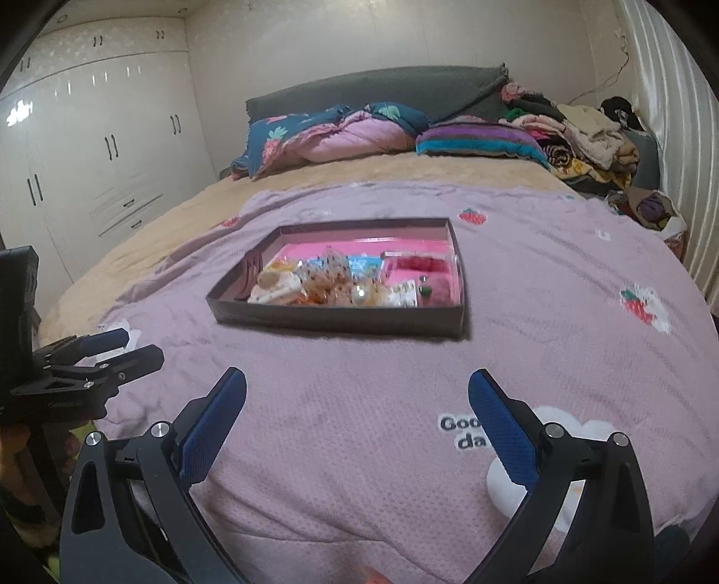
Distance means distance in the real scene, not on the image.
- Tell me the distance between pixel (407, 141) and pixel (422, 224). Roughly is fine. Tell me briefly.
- Pixel (407, 141) and pixel (422, 224) sit about 104 centimetres from each other.
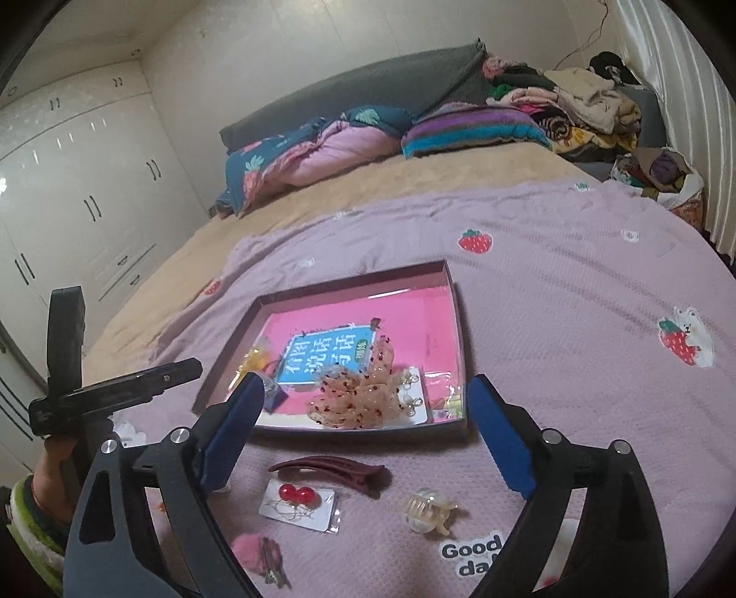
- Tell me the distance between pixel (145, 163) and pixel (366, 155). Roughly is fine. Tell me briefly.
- Pixel (145, 163) and pixel (366, 155) sit about 224 centimetres from each other.
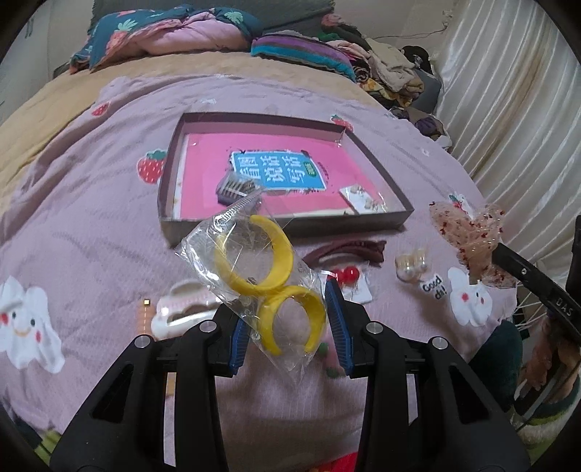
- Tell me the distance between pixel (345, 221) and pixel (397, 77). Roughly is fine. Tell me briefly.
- Pixel (345, 221) and pixel (397, 77) sit about 178 centimetres from each other.
